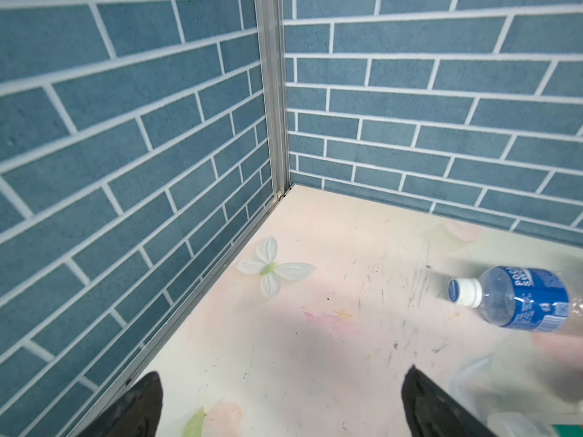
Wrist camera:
range to the bottle at (529, 299) from gripper tips (cm):
30.0
